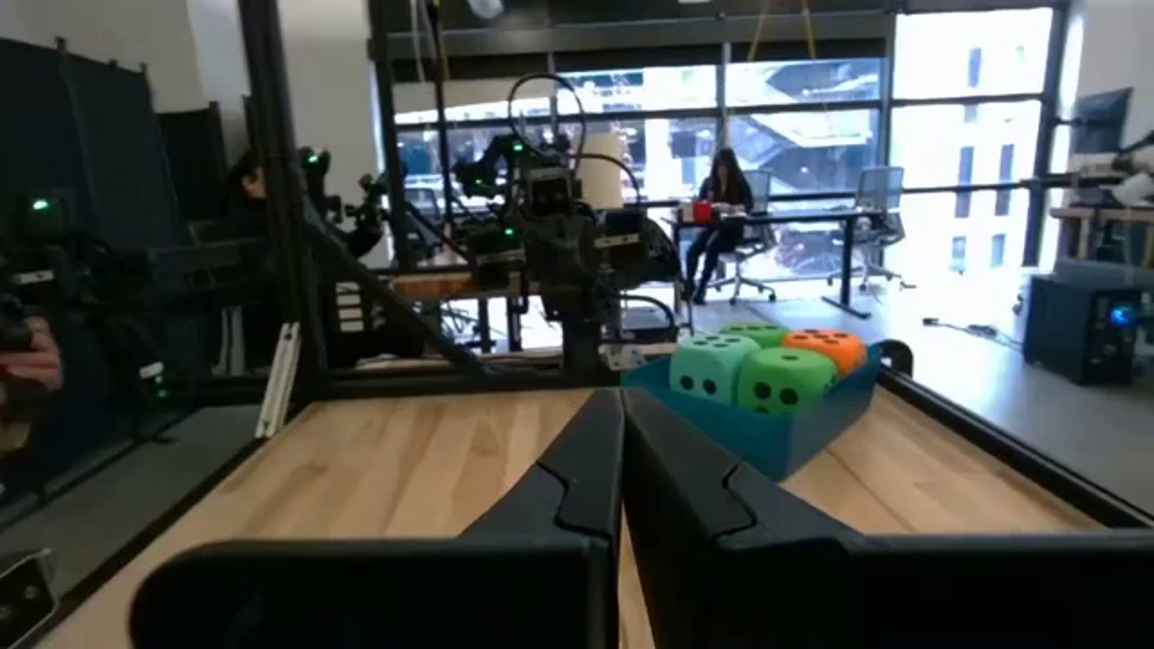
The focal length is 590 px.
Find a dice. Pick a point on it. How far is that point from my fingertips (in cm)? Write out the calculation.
Where the fingertips would meet: at (630, 423), depth ≈ 10.9 cm
Dice: at (707, 361), depth ≈ 61.2 cm
Ahead = object depth - fingertip depth = 61.2 - 10.9 = 50.3 cm
Right of the fingertips ≈ 12.9 cm
Down from the fingertips ≈ 2.1 cm
Straight-line distance = sqrt(ahead^2 + right^2 + down^2) = sqrt(50.3^2 + 12.9^2 + 2.1^2) = 52.0 cm
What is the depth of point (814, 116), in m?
4.624
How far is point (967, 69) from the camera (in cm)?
450.2
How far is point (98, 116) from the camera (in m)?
2.518
